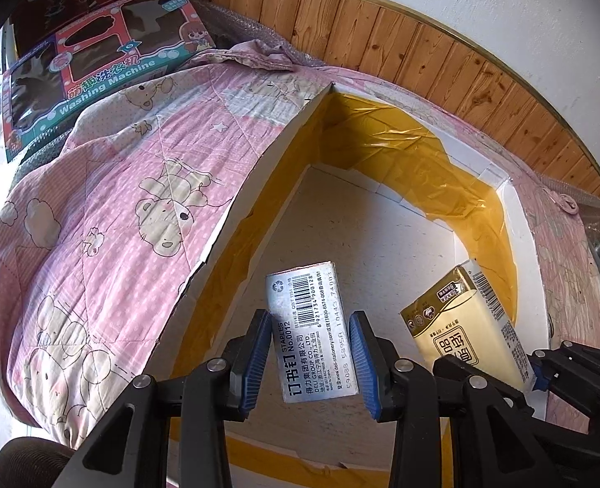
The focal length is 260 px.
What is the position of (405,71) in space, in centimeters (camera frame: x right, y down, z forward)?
(25.2, -42.2, 47.9)

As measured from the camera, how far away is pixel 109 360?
15.8 cm

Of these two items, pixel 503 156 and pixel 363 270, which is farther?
pixel 503 156

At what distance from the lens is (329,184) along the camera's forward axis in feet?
0.998

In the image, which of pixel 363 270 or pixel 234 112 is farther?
pixel 234 112

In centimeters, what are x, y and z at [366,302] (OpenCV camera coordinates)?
(6.3, 5.6, 23.4)

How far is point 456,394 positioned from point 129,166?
38.3 cm

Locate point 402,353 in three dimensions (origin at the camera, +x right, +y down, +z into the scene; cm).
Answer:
(9.6, 10.3, 21.1)

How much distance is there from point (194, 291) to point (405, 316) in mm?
113

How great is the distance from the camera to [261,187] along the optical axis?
0.159 meters

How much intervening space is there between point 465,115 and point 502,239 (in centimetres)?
51.6

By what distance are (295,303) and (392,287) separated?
0.514ft

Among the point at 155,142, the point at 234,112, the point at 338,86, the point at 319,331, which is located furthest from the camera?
the point at 234,112

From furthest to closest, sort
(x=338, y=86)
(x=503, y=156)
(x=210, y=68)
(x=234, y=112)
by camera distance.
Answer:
(x=503, y=156), (x=210, y=68), (x=234, y=112), (x=338, y=86)

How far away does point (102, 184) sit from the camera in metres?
0.250

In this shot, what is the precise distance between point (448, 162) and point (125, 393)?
31.8 centimetres

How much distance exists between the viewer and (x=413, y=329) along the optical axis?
0.419 feet

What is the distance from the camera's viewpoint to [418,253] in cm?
27.5

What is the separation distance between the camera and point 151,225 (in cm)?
23.4

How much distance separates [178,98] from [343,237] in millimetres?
376

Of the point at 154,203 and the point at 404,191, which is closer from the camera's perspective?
the point at 154,203

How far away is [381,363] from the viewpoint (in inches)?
3.09

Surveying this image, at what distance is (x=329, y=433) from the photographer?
166 millimetres
